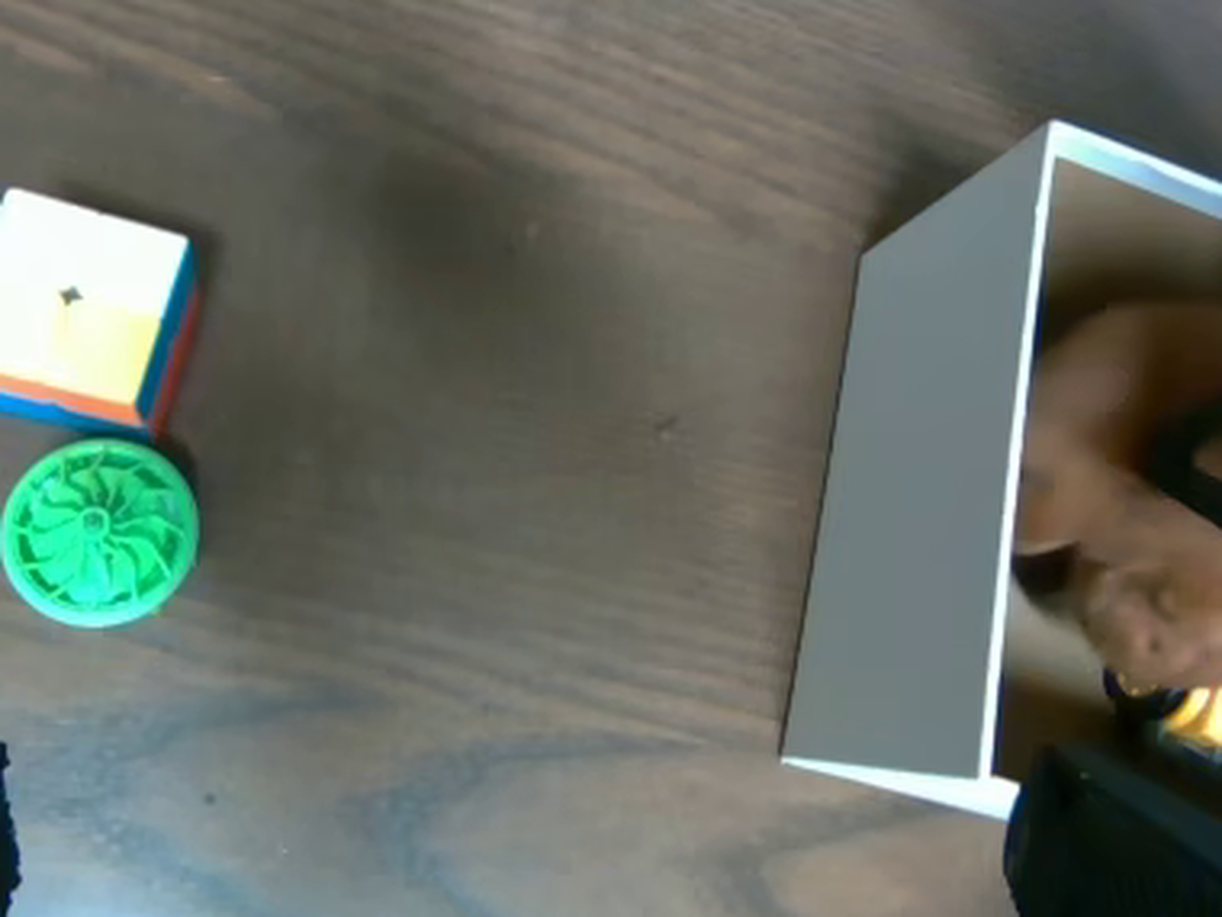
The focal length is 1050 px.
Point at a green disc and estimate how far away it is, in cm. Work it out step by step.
Pixel: (98, 509)
Edge pixels: (1, 534), (197, 534)
Size in the image = 197 - 1 = 196 px
Actual size ≈ 5.1 cm
Depth = focal length * actual size / size in the image = 1050 * 5.1 / 196 = 27.3 cm
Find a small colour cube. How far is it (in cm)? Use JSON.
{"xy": [72, 333], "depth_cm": 27.1}
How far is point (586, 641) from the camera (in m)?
0.33
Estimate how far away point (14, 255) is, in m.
0.27
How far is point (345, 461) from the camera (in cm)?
33.0
